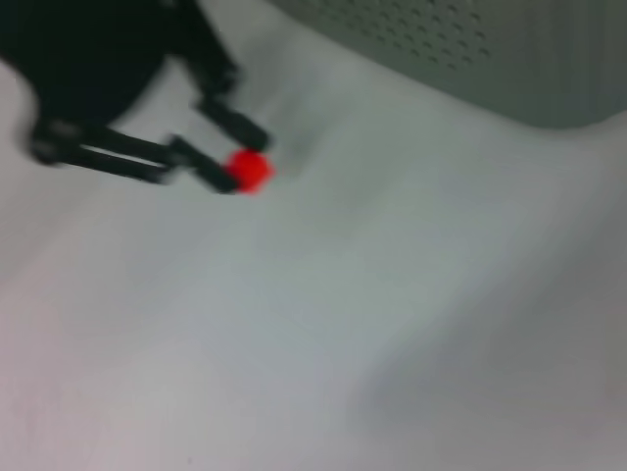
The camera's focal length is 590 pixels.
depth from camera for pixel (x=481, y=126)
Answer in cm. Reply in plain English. The estimated depth of pixel (x=481, y=126) from the camera is 29.1 cm.
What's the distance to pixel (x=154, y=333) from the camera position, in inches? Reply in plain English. Relative to the camera, pixel (x=154, y=333) sits at a depth of 12.9 in.
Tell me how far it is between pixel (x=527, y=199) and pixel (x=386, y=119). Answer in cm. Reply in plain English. The distance separating pixel (x=527, y=199) and pixel (x=386, y=119) is roughly 8.8 cm.
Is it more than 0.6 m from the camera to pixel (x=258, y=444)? no
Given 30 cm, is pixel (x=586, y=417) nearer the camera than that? yes
